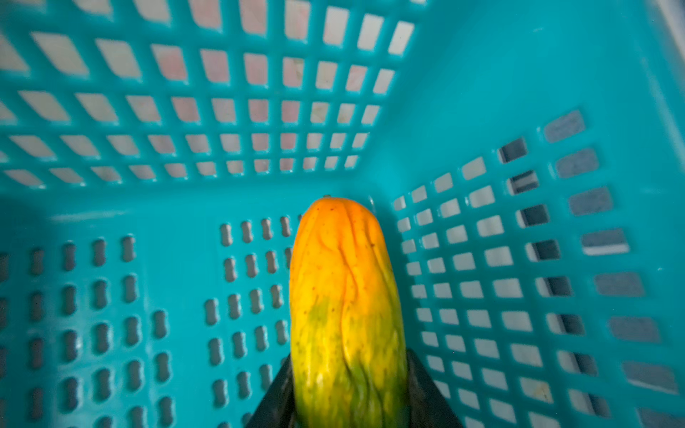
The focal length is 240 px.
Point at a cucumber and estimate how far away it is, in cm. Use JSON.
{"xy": [345, 296], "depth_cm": 7.7}
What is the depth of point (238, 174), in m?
0.103
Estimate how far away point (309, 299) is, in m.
0.077
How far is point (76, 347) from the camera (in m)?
0.087
